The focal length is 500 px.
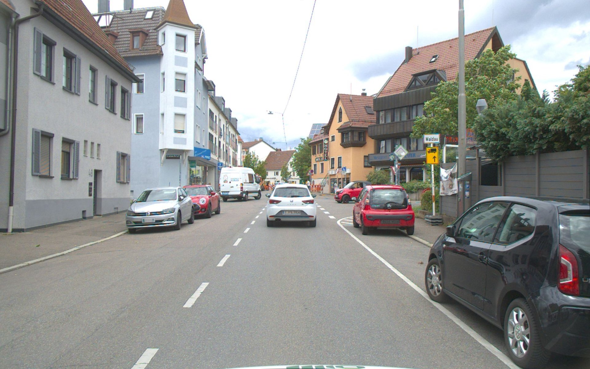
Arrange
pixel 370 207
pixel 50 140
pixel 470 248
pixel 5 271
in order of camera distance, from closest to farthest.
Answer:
1. pixel 470 248
2. pixel 5 271
3. pixel 370 207
4. pixel 50 140

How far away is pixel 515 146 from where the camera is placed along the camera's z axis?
1217 centimetres

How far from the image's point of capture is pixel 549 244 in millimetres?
4189

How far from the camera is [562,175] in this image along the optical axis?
10.5 metres

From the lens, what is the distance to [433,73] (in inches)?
1825

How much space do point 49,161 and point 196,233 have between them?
621cm

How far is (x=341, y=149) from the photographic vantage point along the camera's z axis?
6039cm

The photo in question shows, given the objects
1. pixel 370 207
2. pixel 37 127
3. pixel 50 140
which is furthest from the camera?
pixel 50 140

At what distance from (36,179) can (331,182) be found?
160 feet

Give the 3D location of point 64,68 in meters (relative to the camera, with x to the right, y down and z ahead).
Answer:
(-8.62, -3.95, 18.20)

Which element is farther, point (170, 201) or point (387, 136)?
point (387, 136)

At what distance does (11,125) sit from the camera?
611 inches

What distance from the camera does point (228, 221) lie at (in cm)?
1996

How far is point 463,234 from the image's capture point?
625 centimetres

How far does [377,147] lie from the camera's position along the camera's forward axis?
5140 cm

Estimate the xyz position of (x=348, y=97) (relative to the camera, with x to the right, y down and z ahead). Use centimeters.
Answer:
(592, -983, 6075)

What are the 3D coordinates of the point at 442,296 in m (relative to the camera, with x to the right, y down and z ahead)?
(1.91, 1.46, 6.62)

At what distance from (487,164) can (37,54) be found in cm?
1454

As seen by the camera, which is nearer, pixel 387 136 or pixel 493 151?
pixel 493 151

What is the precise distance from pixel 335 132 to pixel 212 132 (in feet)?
50.6

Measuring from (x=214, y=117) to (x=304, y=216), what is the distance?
166 ft

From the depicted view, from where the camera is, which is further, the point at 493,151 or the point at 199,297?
the point at 493,151

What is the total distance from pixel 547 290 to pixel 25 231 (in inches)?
614
